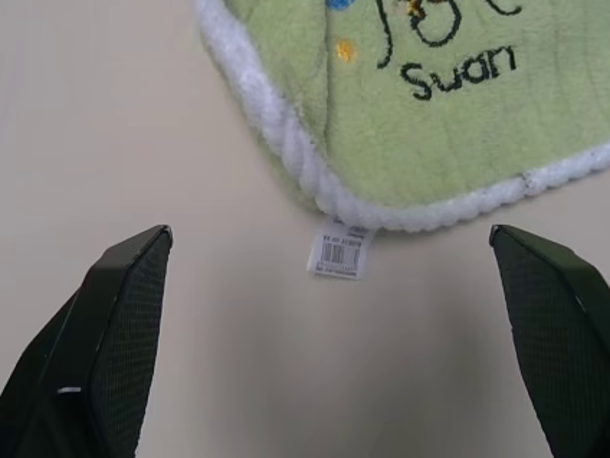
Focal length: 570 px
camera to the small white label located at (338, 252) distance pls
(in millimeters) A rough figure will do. 206mm
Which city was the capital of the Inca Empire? Cusco was the capital of the Inca Empire.
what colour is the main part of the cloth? It's light green.
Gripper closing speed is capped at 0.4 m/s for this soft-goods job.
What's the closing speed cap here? 0.4 m/s
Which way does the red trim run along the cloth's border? The trim is white, not red, and it runs down the left side and then along the bottom edge.
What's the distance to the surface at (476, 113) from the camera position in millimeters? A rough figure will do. 206mm
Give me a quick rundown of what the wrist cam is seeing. A fabric item with a fluffy edge and stitched lettering lies on a plain, pale surface, with a small barcoded tag sticking out from under its edge. Two dark gripper fingers come in from the left and right sides of the frame. Nothing is held between them.
